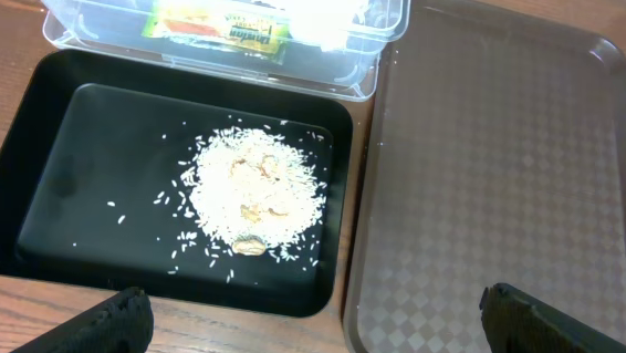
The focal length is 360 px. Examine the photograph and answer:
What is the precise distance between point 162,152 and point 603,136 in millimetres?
471

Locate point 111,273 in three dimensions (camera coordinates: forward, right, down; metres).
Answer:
(0.294, -0.166, 0.080)

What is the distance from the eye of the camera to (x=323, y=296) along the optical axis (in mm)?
297

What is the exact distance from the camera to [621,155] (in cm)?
39.5

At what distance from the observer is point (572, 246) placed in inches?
14.02

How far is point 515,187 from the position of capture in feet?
1.203

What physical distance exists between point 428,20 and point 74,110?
380 millimetres

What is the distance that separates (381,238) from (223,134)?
0.176m

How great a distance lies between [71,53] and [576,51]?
543 mm

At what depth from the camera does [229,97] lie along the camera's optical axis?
338 millimetres

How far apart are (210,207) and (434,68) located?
0.911 feet

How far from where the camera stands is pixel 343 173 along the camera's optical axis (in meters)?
0.325

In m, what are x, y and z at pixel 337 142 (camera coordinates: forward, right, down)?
(0.349, 0.024, -0.033)

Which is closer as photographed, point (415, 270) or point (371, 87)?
point (415, 270)

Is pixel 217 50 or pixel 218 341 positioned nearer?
pixel 218 341

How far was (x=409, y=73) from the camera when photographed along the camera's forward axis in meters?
0.387

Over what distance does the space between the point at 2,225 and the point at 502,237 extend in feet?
1.428

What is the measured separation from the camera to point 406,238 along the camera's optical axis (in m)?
0.336

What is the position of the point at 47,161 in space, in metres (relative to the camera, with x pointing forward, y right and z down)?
(0.312, -0.232, -0.013)

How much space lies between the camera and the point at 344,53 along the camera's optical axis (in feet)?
1.025

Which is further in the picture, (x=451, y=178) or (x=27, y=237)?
(x=451, y=178)
